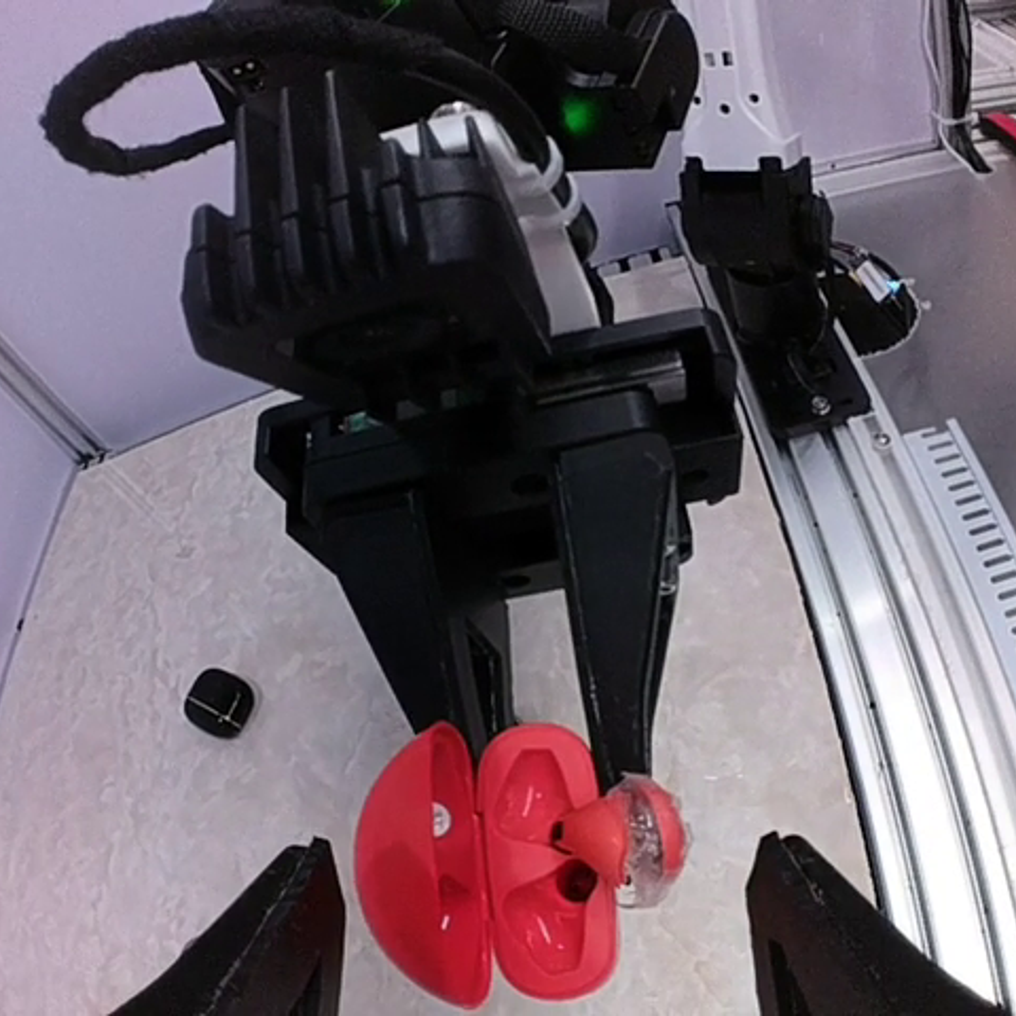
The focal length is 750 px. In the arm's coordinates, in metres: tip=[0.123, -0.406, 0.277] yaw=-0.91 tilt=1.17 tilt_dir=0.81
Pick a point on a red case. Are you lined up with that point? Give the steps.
Red case: pixel (473, 894)
Spot straight below the gripper: (587, 900)
Error right in the image ~ -0.016 m
Error up in the image ~ 0.000 m
Image right, in the arm's axes = (cos(yaw), sin(yaw)) = (cos(-0.91), sin(-0.91)) = (0.614, -0.790)
Image up, in the arm's axes = (-sin(yaw), cos(yaw)) = (0.790, 0.614)
Move = error right * image right + error up * image up = -0.016 * (0.614, -0.790) + 0.000 * (0.790, 0.614) = (-0.010, 0.013) m
Target = tip + move = (0.123, -0.406) + (-0.010, 0.013) = (0.113, -0.393) m
Distance to move = sqrt((-0.010)**2 + 0.013**2) = 0.016 m
Lined up (within 0.02 m)? 0.016 < 0.02, so yes
